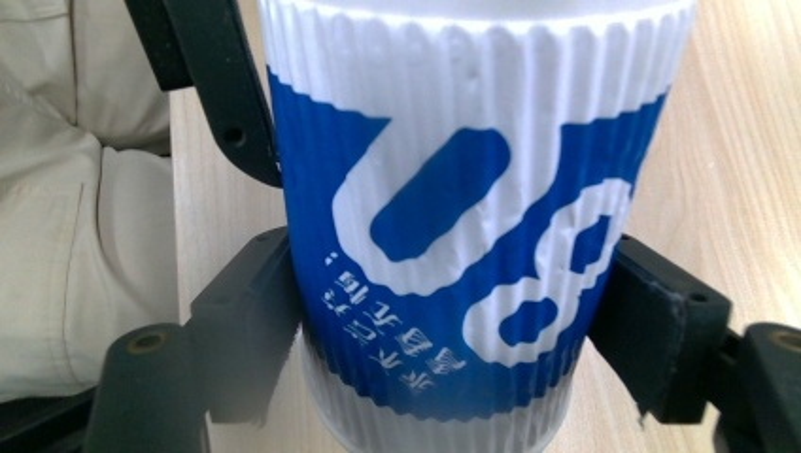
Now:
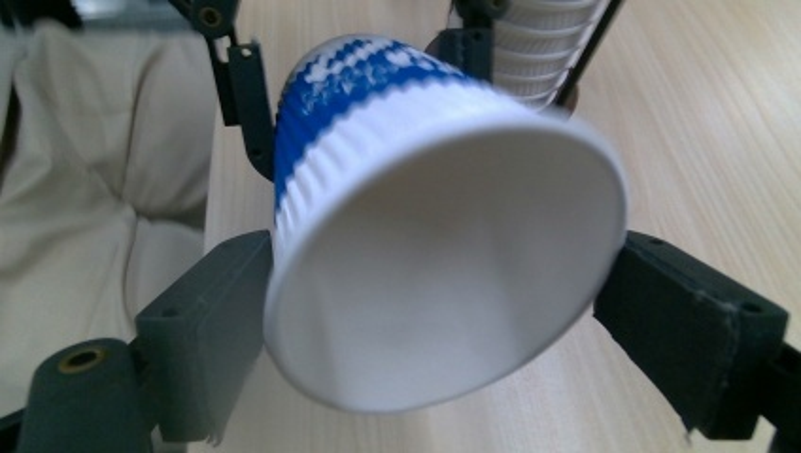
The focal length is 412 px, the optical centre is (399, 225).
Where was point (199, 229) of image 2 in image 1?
[172, 157]
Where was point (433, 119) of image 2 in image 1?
moved
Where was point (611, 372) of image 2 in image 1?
hidden
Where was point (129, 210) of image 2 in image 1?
[91, 141]
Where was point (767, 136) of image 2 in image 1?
out of view
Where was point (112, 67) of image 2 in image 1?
out of view
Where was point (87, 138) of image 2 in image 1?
[21, 56]
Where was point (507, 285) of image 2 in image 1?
hidden
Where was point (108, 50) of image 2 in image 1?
out of view
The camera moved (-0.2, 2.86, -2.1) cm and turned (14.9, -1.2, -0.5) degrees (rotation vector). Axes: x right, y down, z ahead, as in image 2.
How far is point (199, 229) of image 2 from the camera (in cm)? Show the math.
In image 1: (172, 157)
Lens distortion: small
Corrected for the turn = (172, 157) rotated by (-14.9, 1.2, 0.5) degrees = (185, 263)
Disparity in y = 263 − 229 = 34 px
Pixels from centre = 263 − 225 = 38 px
Depth = (focal length × move down − pixels from centre × move ahead) ÷ disparity = (412 × 2.86 − 38 × (-2.1)) ÷ 34 = (1178.32 − (-79.8)) ÷ 34 = 1258.12 ÷ 34 = 37.0 cm
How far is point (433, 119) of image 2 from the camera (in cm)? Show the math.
In image 1: it moved, so can't triangulate
Depth ≈ 6.6 cm
